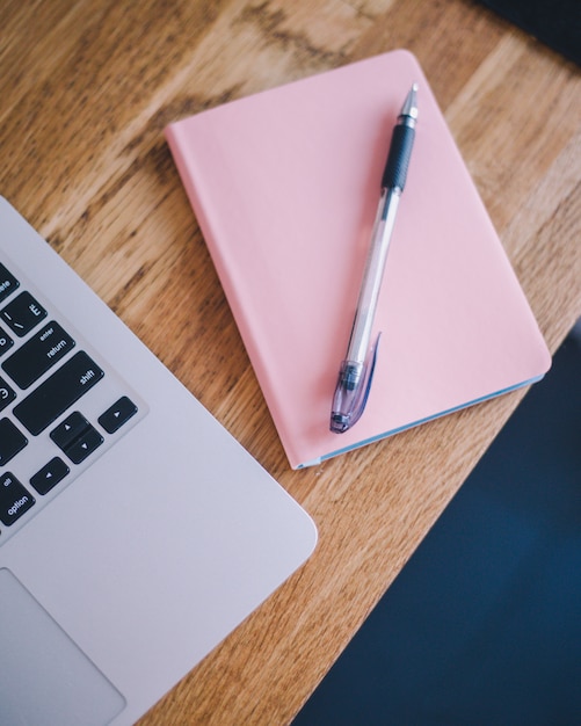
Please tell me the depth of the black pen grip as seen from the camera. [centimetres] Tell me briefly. Somewhere near 39.0 cm.
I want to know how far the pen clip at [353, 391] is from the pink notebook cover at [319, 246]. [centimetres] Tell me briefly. I get 6.6 cm.
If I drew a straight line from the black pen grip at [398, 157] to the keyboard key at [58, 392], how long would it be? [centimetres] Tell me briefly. Somewhere around 17.5 cm.
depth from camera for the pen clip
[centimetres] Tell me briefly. 37.1 cm.
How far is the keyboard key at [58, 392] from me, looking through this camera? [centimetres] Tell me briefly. Looks like 34.9 cm.
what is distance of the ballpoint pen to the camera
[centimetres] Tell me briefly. The ballpoint pen sits about 37.9 cm away.
